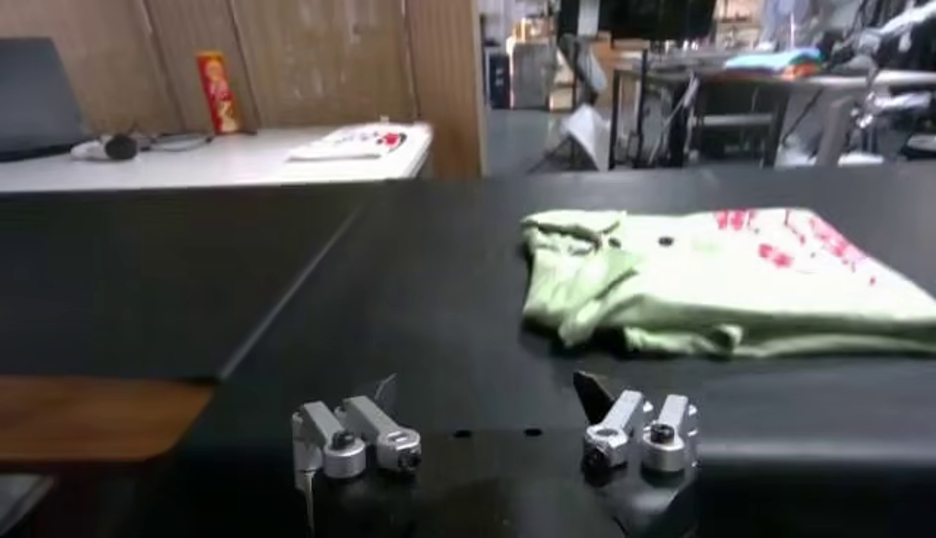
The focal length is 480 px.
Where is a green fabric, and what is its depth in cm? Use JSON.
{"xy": [680, 281], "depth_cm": 37.0}
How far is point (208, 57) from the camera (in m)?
1.229
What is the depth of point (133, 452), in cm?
28.6
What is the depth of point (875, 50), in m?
2.257
